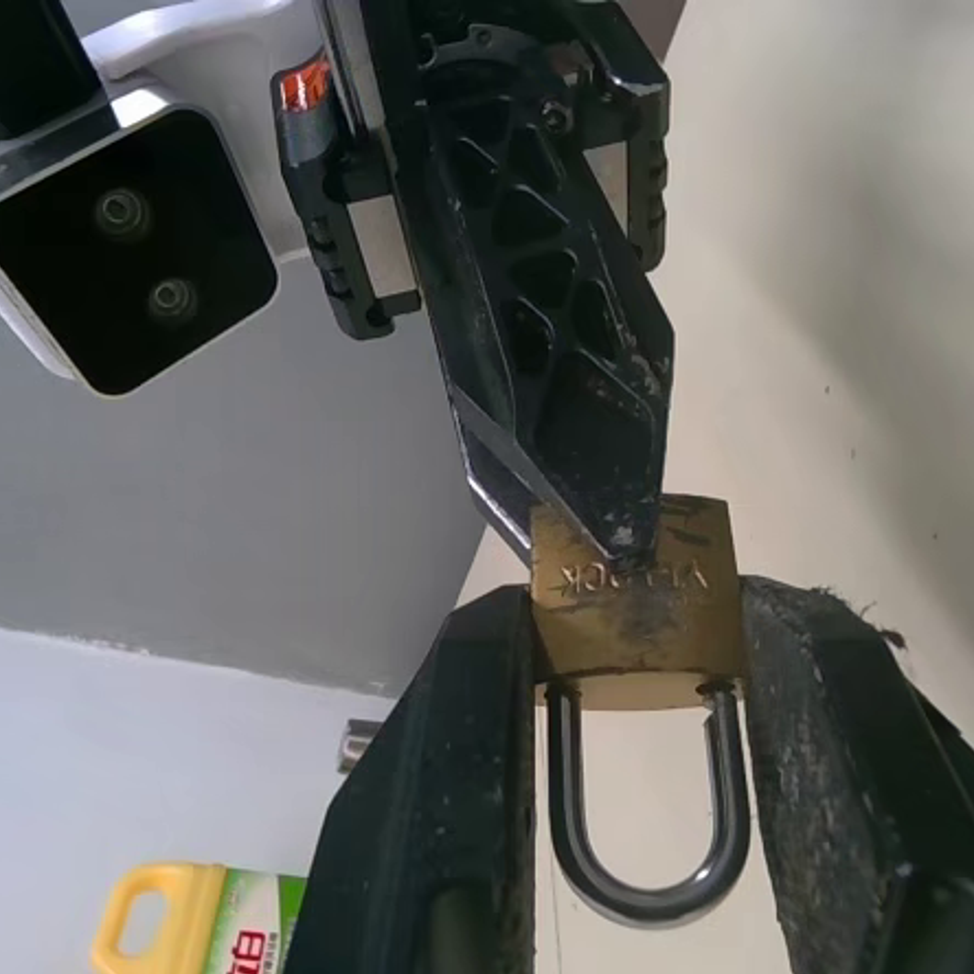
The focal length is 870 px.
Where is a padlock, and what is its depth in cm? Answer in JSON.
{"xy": [665, 615], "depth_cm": 9.2}
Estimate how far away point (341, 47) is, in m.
0.117
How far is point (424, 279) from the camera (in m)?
0.119
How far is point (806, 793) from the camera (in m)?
0.074
